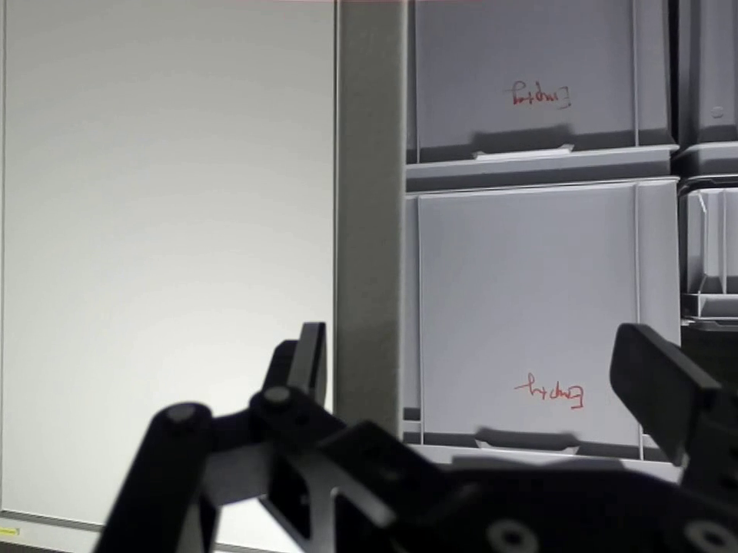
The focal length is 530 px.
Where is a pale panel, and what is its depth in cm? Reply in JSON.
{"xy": [167, 230], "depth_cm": 85.6}
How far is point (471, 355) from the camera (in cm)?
76.3
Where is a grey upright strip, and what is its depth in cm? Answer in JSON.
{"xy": [368, 230], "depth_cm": 13.2}
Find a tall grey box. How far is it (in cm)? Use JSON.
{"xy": [533, 293], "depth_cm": 74.0}
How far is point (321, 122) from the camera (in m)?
0.78
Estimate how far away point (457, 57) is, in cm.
76.3
